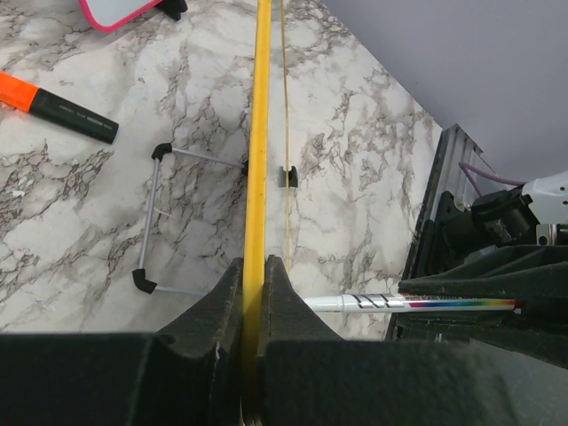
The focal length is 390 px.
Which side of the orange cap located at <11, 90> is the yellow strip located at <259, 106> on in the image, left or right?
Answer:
right
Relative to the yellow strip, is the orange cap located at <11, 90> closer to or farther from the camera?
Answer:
farther
